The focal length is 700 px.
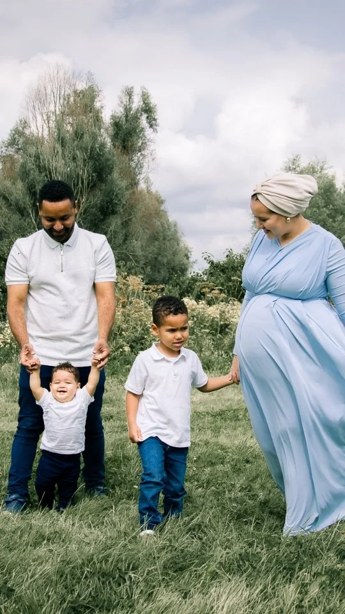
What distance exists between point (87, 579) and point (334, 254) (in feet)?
7.67

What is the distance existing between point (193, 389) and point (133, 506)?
523 cm

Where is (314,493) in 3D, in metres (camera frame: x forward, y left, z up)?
(4.28, -0.87, -1.14)

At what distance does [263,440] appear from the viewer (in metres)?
4.48

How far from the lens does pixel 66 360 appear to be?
4.77 meters

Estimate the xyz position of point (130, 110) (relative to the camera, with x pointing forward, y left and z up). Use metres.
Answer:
(37.19, 2.27, 10.46)

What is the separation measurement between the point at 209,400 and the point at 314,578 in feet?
17.7

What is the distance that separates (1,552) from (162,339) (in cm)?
151

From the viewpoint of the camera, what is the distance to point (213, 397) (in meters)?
9.08

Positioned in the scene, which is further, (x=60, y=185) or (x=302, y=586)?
(x=60, y=185)

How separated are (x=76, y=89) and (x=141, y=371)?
3245 cm

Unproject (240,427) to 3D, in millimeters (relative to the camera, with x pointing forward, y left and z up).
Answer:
(7367, -720, -1275)

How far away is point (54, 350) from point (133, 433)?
933 millimetres

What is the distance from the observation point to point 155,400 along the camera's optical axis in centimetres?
423

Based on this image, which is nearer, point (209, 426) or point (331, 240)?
point (331, 240)

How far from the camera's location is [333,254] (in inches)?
168

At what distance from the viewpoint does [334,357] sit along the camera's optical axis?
4.21m

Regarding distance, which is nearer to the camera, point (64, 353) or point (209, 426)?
point (64, 353)

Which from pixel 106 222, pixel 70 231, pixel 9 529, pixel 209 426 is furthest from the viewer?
pixel 106 222

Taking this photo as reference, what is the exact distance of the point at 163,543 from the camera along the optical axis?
378 centimetres

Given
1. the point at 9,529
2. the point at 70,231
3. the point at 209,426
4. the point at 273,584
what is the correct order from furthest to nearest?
1. the point at 209,426
2. the point at 70,231
3. the point at 9,529
4. the point at 273,584

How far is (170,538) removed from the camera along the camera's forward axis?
3.91 m

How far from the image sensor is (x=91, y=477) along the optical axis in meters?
5.08
